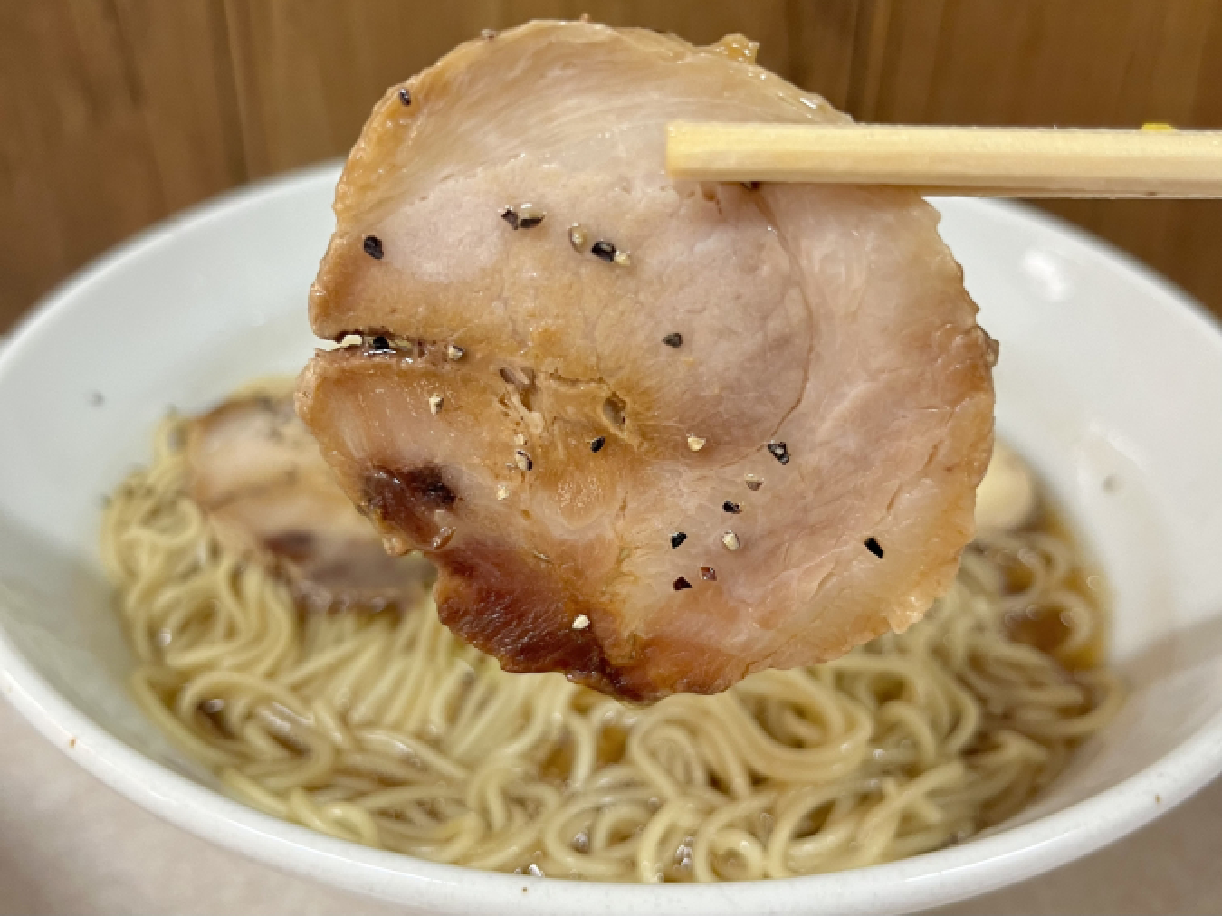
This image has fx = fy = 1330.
Distance of the grilled pork slice at (639, 370) from the lens?
=> 0.159m
Give me the depth of the surface at (203, 547).
=> 0.247m
Is the camera closer to the surface at (589, 174) than to the noodle nest at (580, 746)?
=> Yes
What's the distance from my viewpoint to the surface at (877, 163)?
=> 0.148m
For this image, determine the depth of the surface at (627, 292).
=> 0.158m
Now find how far the grilled pork slice at (639, 370) is from the noodle nest at (580, 746).
=> 0.081m
